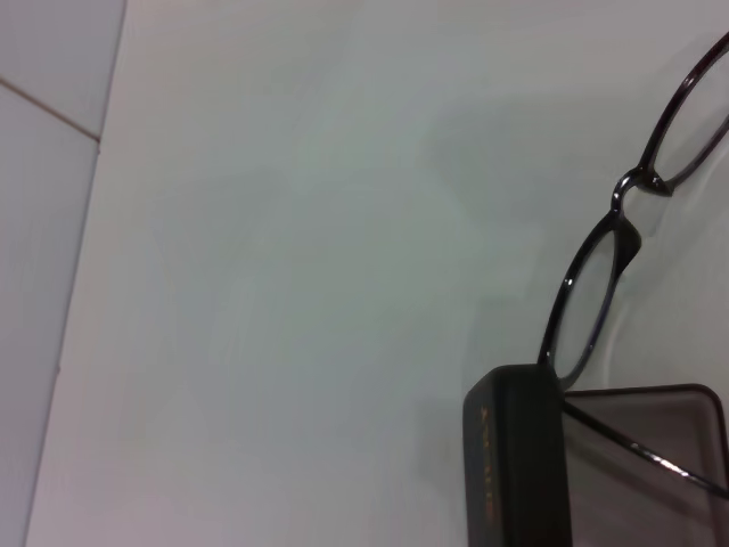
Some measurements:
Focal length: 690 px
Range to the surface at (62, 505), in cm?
Somewhere near 35.2 cm.
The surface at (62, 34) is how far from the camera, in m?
Around 0.419 m.
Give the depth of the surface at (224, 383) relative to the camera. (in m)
It's 0.343 m away.
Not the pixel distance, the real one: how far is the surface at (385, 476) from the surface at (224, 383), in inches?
Just about 3.8 in.
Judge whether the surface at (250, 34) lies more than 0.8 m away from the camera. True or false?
false
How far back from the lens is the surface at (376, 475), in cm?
Approximately 29.4 cm.
